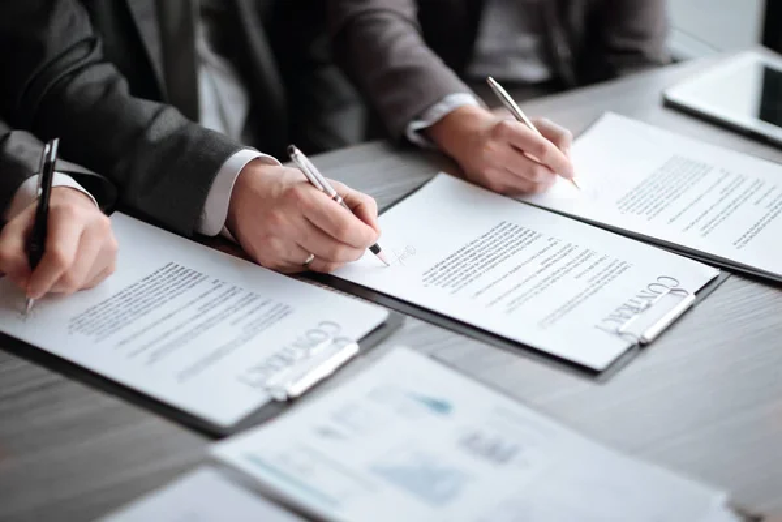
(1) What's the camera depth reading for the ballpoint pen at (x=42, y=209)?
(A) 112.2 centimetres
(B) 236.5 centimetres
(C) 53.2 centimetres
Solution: (A)
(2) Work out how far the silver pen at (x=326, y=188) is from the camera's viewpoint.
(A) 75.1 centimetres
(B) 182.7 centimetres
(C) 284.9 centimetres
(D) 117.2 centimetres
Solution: (D)
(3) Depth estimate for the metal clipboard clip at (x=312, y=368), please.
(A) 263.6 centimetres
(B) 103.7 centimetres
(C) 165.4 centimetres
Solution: (B)
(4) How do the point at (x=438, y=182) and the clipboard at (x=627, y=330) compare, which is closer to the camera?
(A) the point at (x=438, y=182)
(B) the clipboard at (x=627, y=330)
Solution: (B)
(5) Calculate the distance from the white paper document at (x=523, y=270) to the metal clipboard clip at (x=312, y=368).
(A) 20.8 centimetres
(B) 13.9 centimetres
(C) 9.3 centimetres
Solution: (A)
